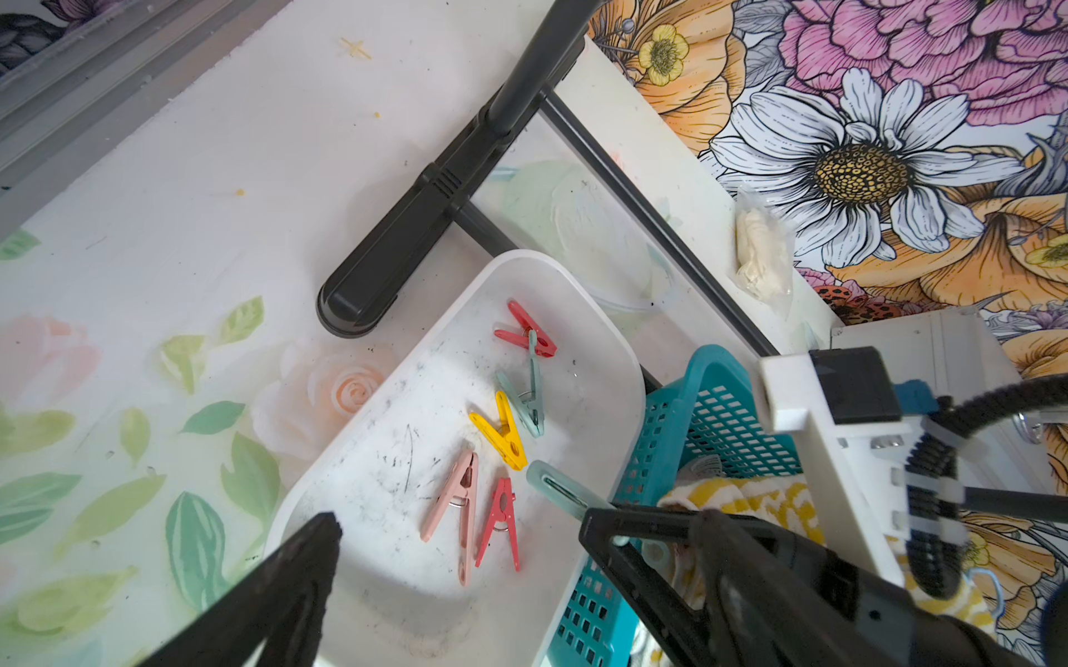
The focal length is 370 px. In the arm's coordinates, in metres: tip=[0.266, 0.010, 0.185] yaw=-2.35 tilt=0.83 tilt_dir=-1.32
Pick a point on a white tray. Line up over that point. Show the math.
White tray: pixel (359, 478)
Where the gripper would land: (389, 460)
Gap right in the image ≈ -0.018 m
Gap up in the image ≈ -0.009 m
Image right, in the arm's axes = (cos(yaw), sin(yaw)) = (cos(-2.35), sin(-2.35)) = (-0.703, -0.711)
Image up, in the arm's axes = (-sin(yaw), cos(yaw)) = (0.711, -0.703)
Move = gap right × image right + gap up × image up = -0.018 × (-0.703, -0.711) + (-0.009) × (0.711, -0.703) = (0.006, 0.019) m
New position = tip + move = (0.266, 0.010) + (0.006, 0.019) = (0.272, 0.029) m
Distance to move = √(0.006² + 0.019²) = 0.01992 m
Lined up already (within 0.02 m)? 0.01992 < 0.02, so yes
